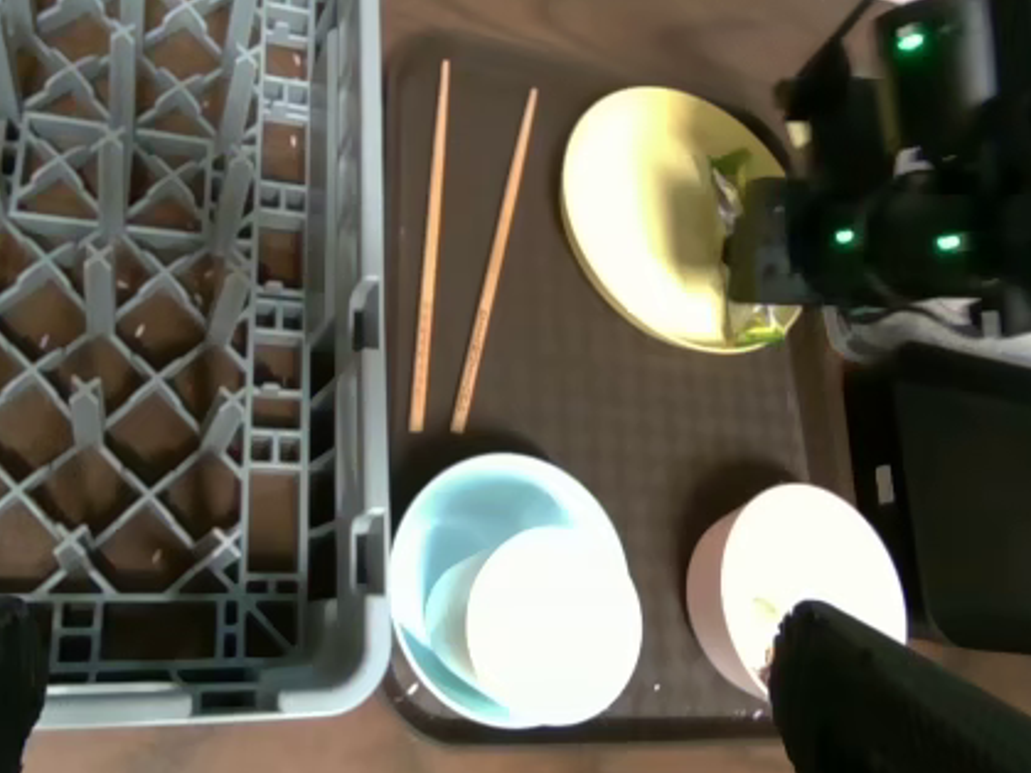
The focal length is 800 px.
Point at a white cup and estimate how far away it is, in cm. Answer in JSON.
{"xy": [530, 609], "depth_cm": 31.6}
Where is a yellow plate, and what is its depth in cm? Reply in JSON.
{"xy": [640, 200], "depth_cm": 51.3}
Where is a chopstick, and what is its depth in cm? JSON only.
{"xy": [520, 153], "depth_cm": 49.6}
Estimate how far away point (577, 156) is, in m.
0.493
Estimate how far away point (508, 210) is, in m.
0.479
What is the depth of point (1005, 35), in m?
0.296
